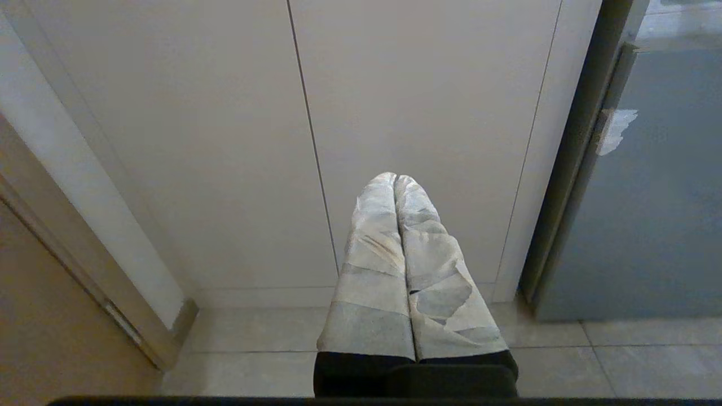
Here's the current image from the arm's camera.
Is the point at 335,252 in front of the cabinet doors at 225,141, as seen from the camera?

no

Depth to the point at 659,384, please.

94.6 cm

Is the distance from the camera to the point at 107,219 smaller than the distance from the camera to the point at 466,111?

no

